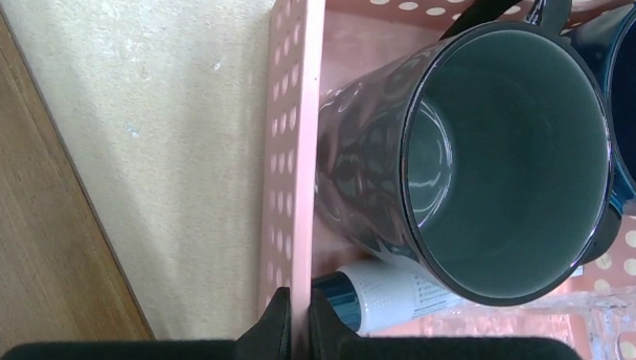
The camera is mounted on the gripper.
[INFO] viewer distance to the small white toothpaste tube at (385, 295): 7.7 inches.
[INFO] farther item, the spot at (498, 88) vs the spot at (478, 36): The spot at (498, 88).
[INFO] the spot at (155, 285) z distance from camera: 7.6 inches.
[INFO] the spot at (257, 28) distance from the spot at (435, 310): 6.0 inches.
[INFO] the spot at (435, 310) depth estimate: 8.3 inches.
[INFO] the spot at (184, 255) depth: 7.7 inches.
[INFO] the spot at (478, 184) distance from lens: 7.9 inches.
